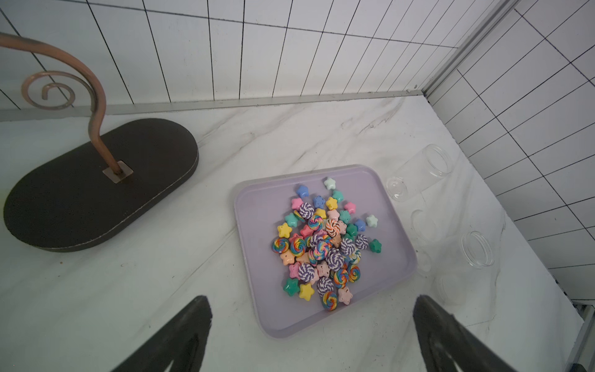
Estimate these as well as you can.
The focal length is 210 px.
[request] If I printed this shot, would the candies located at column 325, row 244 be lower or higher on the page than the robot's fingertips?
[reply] higher
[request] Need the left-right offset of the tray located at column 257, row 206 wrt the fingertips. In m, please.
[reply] 0.081 meters to the left
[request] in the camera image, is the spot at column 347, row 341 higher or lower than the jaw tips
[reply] lower
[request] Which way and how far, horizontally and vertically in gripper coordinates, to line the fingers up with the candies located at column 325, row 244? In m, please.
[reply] 0.027 meters to the right, 0.132 meters down
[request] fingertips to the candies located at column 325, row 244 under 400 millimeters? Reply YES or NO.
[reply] YES
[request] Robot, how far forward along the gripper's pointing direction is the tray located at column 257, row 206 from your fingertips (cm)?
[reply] 22.8 centimeters
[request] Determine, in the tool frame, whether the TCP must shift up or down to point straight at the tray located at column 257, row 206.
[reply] down
